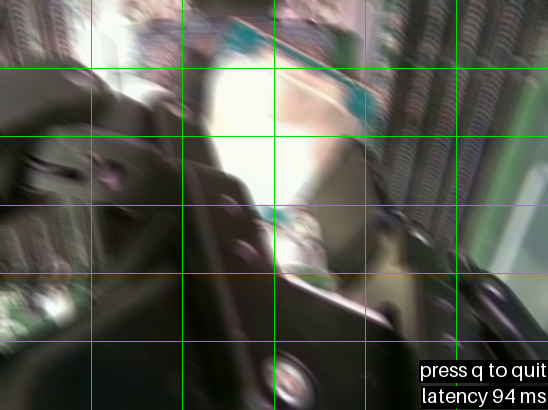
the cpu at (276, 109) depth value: 14.3 centimetres
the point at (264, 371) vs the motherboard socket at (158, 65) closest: the point at (264, 371)
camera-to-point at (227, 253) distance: 7.8 centimetres
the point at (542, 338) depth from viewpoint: 11.3 centimetres
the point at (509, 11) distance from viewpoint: 14.0 centimetres
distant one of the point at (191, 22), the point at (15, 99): the point at (191, 22)
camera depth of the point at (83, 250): 17.5 centimetres
